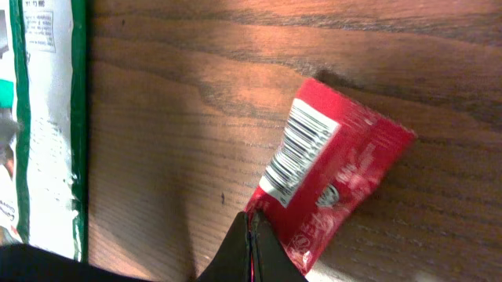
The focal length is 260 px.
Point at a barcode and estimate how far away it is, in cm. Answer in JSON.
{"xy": [311, 128], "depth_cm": 8.1}
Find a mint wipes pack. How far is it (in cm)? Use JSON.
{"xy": [42, 23], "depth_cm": 15.0}
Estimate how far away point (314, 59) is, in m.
0.08
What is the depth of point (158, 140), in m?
0.13
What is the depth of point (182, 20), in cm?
11.1
